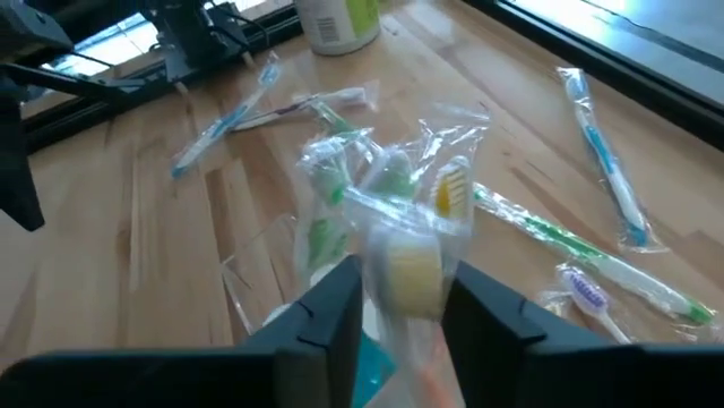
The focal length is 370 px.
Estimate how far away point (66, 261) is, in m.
0.379
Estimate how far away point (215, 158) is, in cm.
42.8
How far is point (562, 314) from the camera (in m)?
0.235
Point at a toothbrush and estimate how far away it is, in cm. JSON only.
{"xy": [589, 296], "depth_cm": 23.6}
